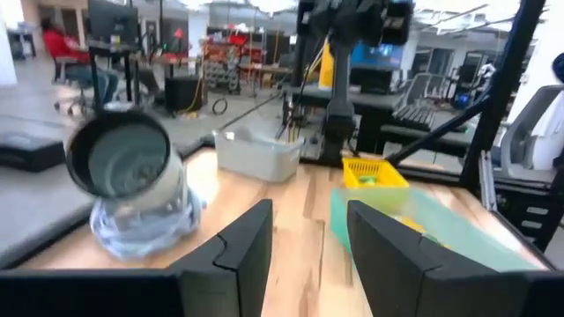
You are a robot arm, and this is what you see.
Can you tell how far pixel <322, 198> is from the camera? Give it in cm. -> 50.5
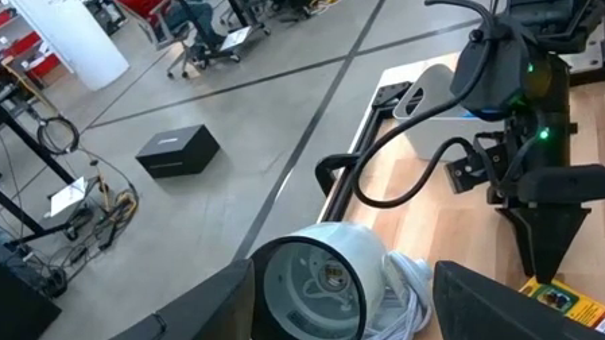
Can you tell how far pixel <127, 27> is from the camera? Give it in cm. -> 571.3
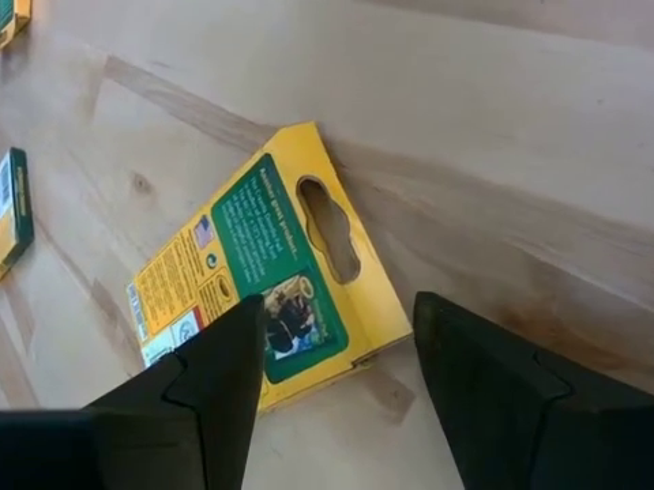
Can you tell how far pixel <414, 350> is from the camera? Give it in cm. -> 11.2
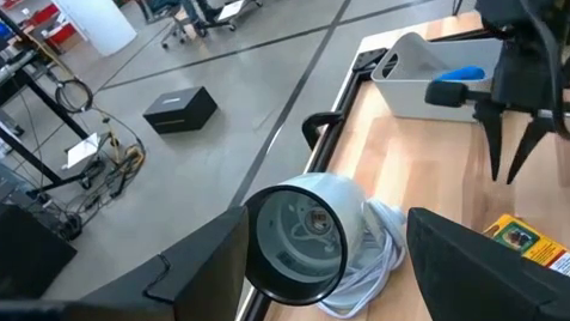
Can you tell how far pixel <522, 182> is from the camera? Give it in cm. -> 45.0
